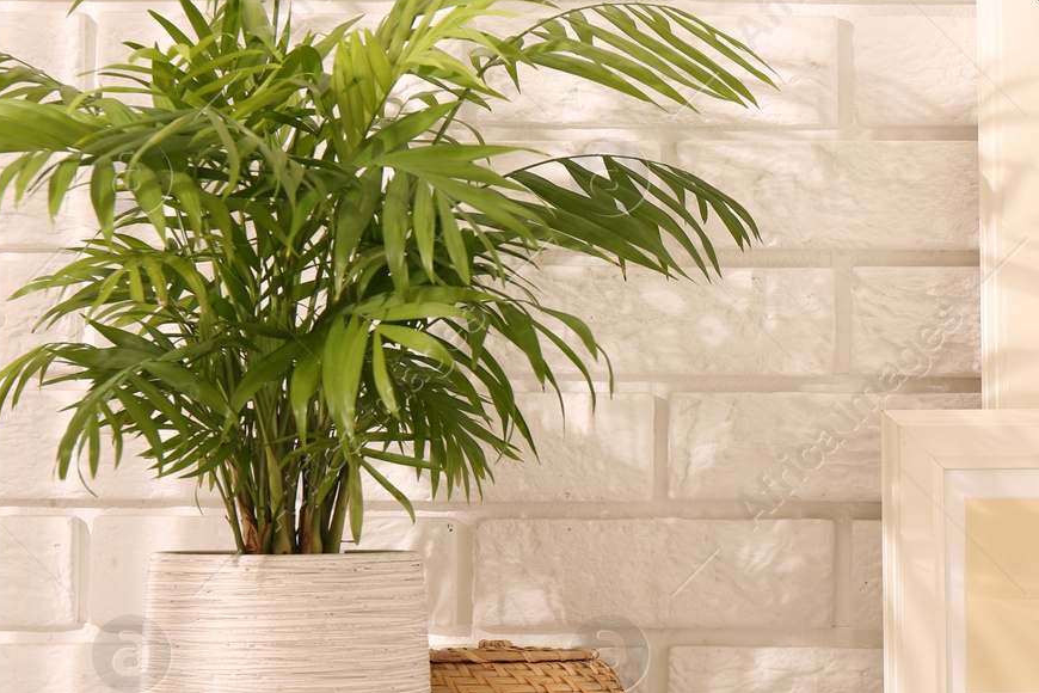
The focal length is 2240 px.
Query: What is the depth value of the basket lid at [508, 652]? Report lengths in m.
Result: 1.18 meters
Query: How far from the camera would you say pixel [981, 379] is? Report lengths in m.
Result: 1.27 meters
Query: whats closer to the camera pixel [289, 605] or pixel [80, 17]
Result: pixel [289, 605]
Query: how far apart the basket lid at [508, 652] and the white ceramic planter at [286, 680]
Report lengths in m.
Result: 0.14 meters
